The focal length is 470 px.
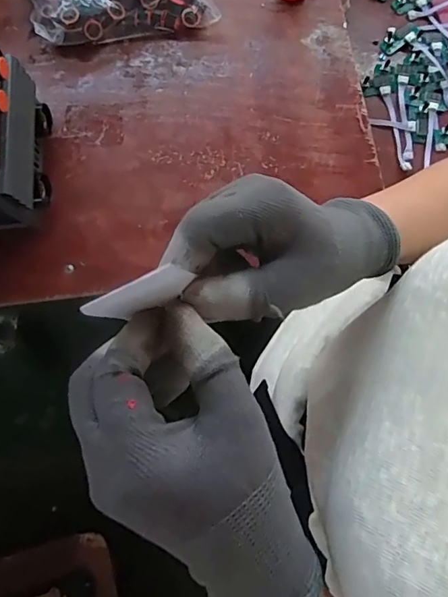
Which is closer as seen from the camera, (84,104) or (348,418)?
(348,418)

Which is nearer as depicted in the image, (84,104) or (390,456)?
(390,456)

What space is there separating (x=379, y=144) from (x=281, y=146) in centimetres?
17.7

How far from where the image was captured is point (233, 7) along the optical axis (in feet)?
1.84

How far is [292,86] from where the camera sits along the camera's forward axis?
0.56 m

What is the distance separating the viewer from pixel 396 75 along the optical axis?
0.64 m

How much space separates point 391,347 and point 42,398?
113.9 cm

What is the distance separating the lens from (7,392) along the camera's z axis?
1249 millimetres

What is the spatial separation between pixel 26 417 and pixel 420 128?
110.0 cm

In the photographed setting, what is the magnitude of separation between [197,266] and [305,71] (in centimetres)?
44.4

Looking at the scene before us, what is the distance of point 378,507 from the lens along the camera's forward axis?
221 mm

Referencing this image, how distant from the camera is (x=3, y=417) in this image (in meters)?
1.25

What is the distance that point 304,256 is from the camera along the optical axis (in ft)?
0.77

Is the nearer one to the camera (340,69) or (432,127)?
(340,69)

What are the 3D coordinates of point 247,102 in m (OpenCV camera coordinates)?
(0.029, -0.244, 0.552)

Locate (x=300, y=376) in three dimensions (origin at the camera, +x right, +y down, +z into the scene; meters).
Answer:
(0.062, 0.058, 0.398)

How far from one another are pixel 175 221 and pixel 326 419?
32.0cm

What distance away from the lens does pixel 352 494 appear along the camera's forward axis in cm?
23.3

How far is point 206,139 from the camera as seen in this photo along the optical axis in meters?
0.55

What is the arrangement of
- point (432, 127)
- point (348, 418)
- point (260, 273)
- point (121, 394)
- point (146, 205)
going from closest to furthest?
point (121, 394), point (260, 273), point (348, 418), point (146, 205), point (432, 127)

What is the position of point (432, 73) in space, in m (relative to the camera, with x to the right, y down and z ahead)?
(0.309, -0.333, 0.641)

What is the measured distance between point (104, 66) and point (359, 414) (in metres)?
0.52

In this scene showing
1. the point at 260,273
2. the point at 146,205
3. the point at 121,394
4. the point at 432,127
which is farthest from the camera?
the point at 432,127
